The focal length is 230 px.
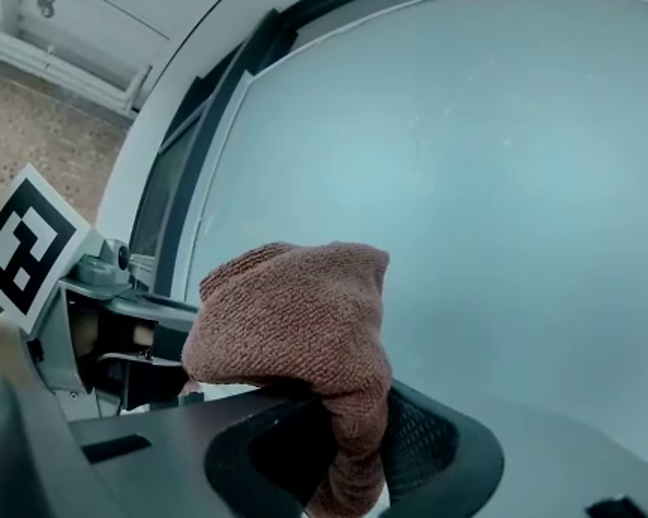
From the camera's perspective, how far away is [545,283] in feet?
0.67

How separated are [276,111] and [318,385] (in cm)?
82.0

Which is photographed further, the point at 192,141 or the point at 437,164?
the point at 192,141

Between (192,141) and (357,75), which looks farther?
(192,141)

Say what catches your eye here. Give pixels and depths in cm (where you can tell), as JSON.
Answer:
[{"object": "glass", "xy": [527, 186]}, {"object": "cloth", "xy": [296, 320], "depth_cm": 7.2}]

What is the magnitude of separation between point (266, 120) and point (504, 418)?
94.4 centimetres

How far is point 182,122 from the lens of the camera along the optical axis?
57.60 inches

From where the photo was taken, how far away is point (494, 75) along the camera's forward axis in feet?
0.92

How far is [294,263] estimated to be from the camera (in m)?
0.08

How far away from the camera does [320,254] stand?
85 millimetres

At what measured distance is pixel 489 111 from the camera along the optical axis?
0.28m

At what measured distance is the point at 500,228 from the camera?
251 mm

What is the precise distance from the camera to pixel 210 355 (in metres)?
0.07

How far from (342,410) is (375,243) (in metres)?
0.32

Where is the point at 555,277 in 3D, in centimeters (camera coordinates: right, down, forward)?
(28.8, 2.2, 19.6)

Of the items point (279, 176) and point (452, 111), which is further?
point (279, 176)

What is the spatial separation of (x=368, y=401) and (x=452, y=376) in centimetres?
26.2

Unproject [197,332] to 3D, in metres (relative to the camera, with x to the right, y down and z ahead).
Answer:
(-0.046, 0.026, 0.077)
